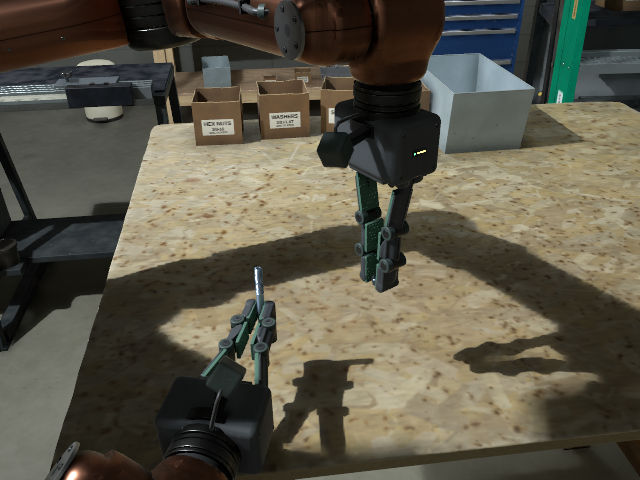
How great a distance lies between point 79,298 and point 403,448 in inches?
80.72

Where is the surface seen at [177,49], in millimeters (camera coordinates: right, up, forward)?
(-1007, 1346, 4280)

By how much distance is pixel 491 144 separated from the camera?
4.321 ft

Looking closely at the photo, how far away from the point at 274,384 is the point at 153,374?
0.489 feet

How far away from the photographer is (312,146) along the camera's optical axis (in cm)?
135.6

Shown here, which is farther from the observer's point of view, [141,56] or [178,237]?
[141,56]

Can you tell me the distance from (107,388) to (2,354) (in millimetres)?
1665

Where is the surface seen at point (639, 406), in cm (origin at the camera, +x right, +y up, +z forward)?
(36.2, -18.9, 68.6)

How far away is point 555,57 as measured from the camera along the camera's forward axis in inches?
82.84

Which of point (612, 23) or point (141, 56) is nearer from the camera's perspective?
point (612, 23)

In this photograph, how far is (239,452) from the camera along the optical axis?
524 millimetres

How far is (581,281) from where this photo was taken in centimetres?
89.8

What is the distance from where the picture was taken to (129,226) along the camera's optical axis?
1.049 metres

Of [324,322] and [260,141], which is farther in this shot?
[260,141]

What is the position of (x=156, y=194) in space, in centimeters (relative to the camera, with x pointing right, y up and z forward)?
(-31.2, 8.7, 115.5)

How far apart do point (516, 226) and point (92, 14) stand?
0.730m

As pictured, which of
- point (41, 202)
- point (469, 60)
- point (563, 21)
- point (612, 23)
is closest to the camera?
point (469, 60)

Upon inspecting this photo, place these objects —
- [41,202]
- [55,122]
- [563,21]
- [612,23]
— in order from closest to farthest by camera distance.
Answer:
[563,21], [612,23], [41,202], [55,122]

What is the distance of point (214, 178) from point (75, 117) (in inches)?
135.72

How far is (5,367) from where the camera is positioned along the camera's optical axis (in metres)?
2.066

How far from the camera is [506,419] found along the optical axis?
67.1cm

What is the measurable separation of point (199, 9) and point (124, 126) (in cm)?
367.6

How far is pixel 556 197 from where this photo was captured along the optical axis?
113.3 cm
